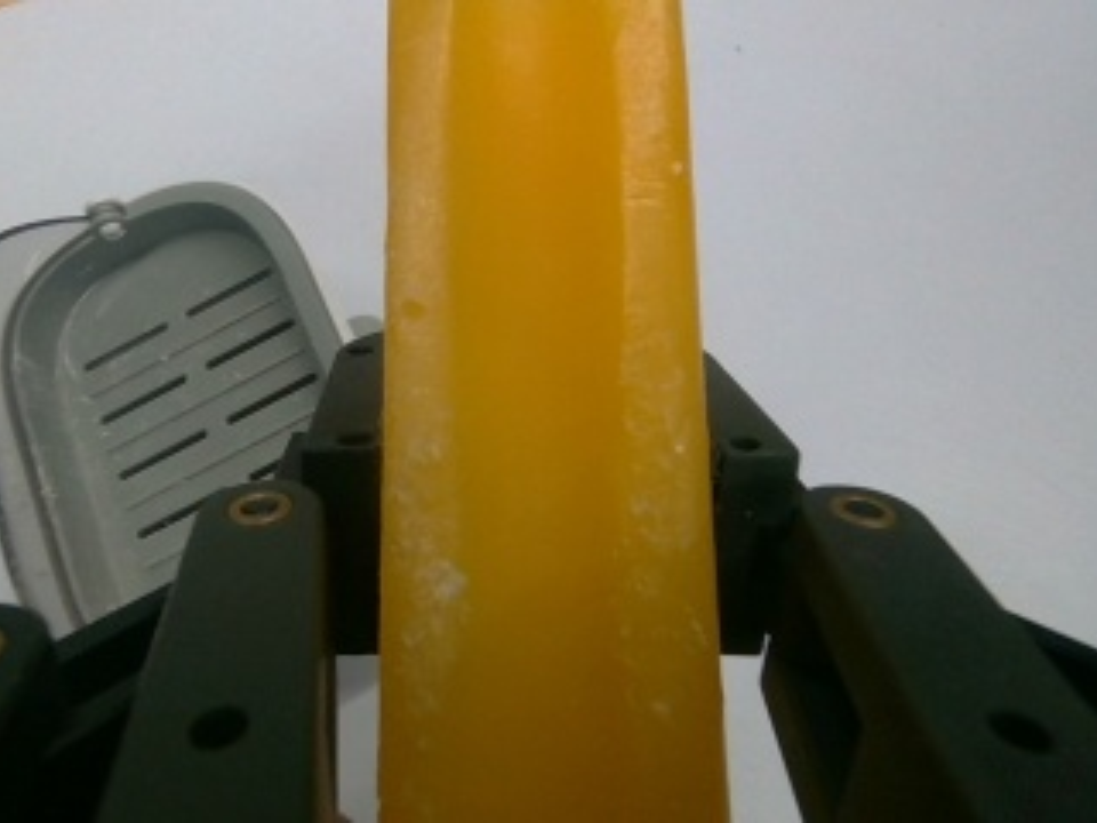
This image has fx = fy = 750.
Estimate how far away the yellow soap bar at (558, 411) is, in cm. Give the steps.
Actual span ≈ 3.2 cm
Endpoints: (385, 411), (704, 411)
Span in pixels = 704 - 385 = 319 px
Depth = focal length * actual span / span in pixels = 750 * 3.2 / 319 = 7.5 cm
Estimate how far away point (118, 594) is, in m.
0.180
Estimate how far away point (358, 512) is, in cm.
8.4
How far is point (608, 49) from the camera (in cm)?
7.9
